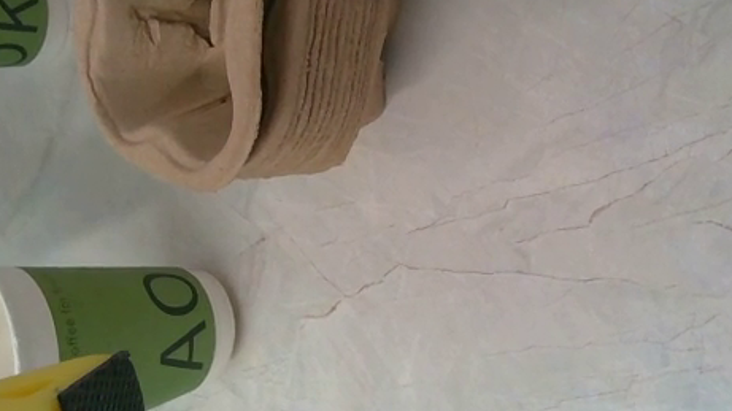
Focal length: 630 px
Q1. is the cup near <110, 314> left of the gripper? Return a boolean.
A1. True

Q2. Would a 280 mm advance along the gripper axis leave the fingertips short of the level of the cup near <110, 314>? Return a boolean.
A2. False

